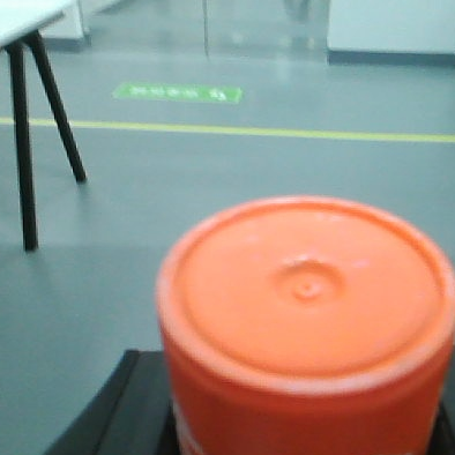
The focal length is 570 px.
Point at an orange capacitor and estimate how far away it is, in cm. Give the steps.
Position in the image: (310, 310)
Edge pixels: (168, 361), (448, 361)
Apparent size = 448 - 168 = 280 px
Real size ≈ 3.8 cm
Distance = focal length × real size / apparent size = 570 × 3.8 / 280 = 7.7 cm
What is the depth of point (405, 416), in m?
0.076
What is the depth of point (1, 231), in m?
2.133
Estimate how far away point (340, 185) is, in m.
2.564
